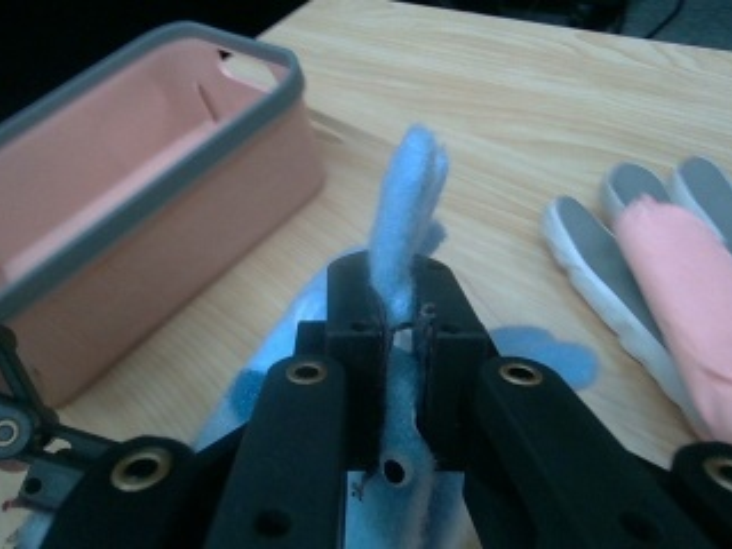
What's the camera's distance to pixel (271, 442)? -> 5.6 centimeters
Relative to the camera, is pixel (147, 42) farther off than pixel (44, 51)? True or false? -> False
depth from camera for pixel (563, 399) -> 6.6 centimeters
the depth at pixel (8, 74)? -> 64.1 centimeters
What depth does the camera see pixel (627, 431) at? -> 21.1 centimeters
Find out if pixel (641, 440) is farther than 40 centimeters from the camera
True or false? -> False
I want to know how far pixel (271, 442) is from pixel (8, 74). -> 80.8 centimeters
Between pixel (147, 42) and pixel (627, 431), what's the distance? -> 42.1 centimeters
